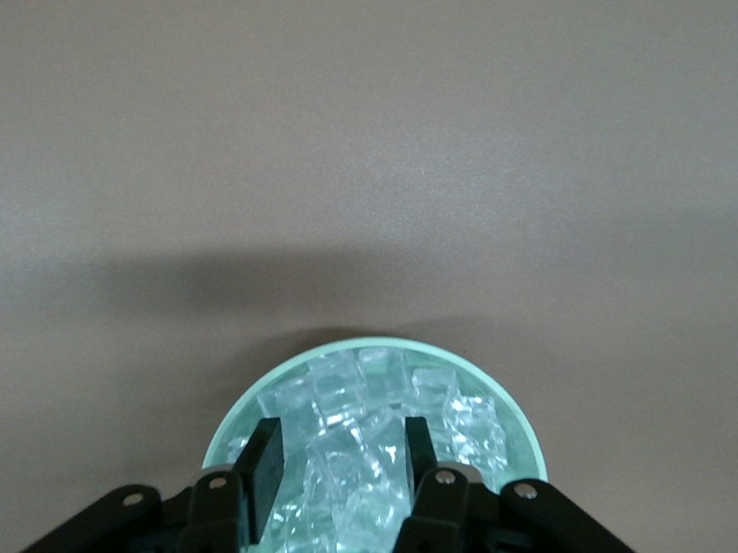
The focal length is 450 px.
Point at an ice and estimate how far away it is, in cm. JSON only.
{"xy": [339, 386], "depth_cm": 17.2}
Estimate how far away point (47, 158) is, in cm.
20.4
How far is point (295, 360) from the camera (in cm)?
16.1
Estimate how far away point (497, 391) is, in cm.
16.3
